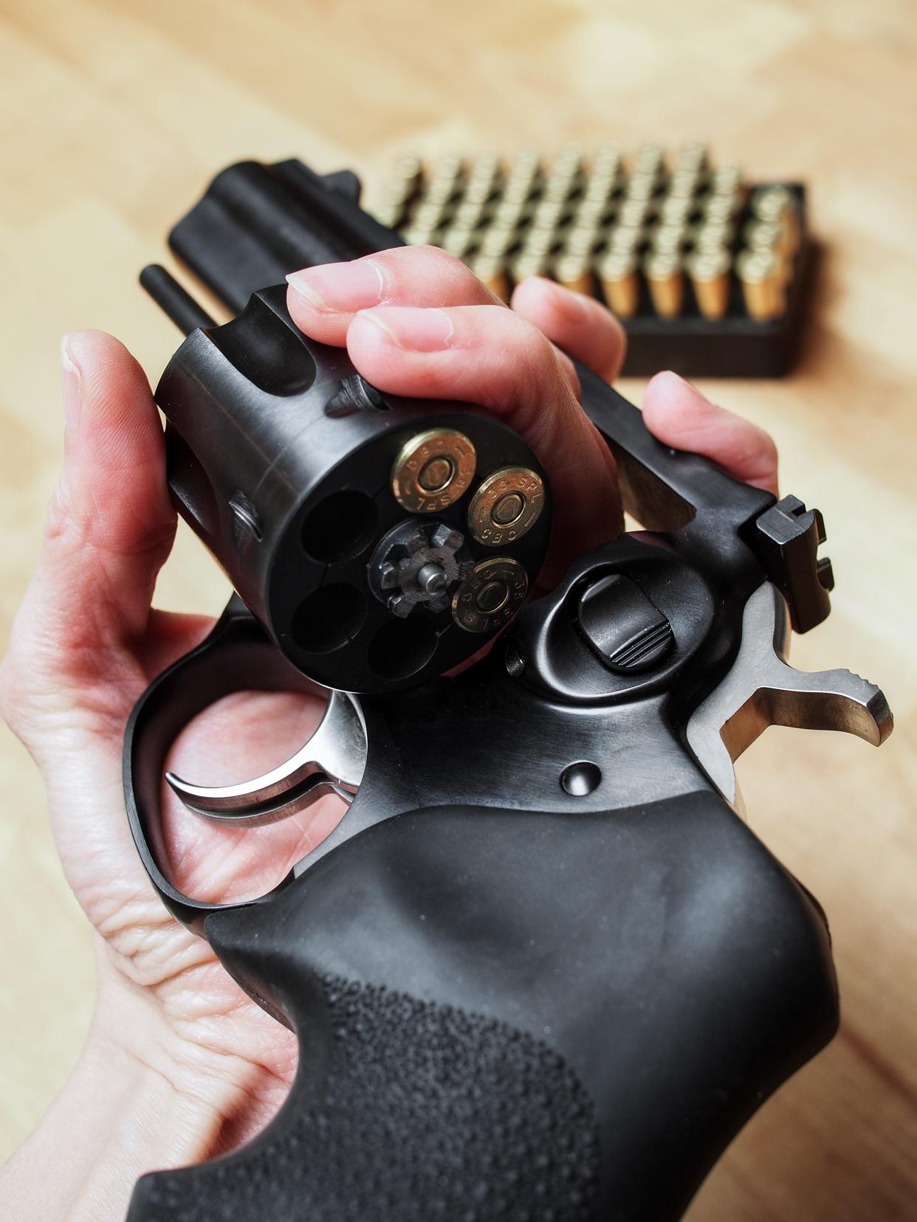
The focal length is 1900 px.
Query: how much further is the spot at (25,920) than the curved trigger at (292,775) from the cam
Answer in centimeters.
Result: 8.9 centimeters
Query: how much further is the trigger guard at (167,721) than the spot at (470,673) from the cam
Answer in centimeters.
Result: 3.8 centimeters
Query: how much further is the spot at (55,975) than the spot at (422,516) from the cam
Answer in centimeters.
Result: 10.8 centimeters
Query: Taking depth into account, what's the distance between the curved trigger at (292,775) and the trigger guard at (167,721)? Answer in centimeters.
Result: 4.0 centimeters
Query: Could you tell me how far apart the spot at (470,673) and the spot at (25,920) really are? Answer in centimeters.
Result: 13.2 centimeters
